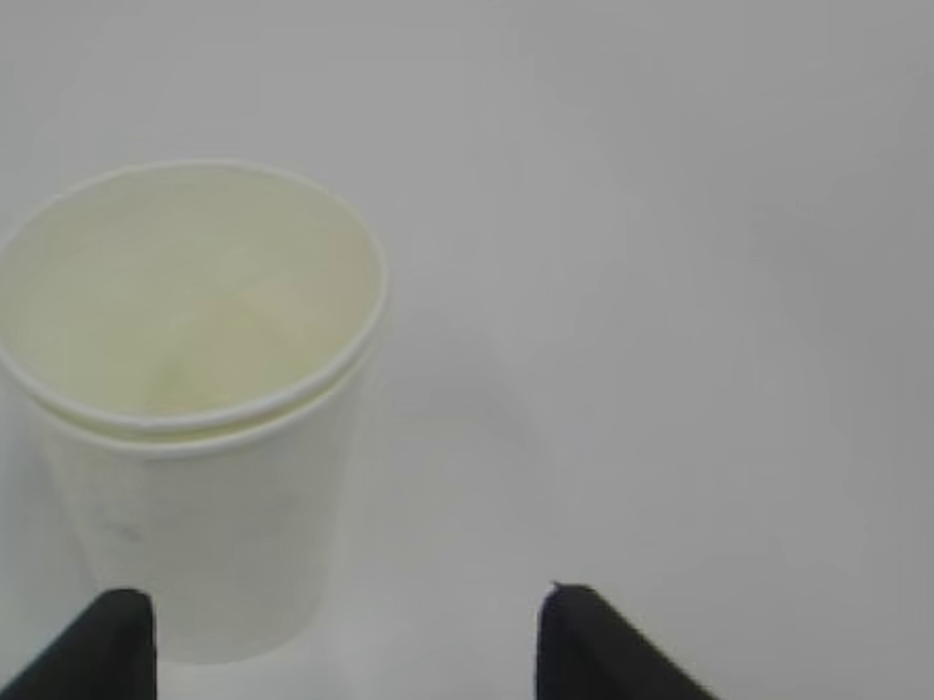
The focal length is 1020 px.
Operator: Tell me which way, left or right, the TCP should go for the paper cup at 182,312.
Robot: left
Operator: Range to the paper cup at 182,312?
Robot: approx. 0.22 m
